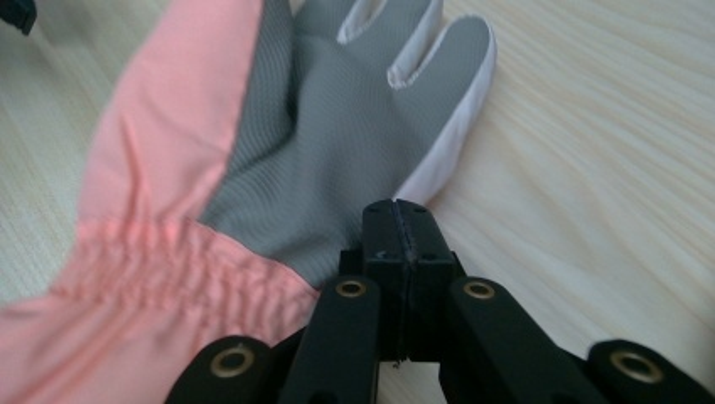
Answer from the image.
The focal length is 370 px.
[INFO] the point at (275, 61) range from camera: 15 cm.
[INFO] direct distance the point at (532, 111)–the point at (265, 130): 11 cm.
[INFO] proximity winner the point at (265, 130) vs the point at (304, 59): The point at (265, 130).
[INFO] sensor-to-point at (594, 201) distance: 14 cm.
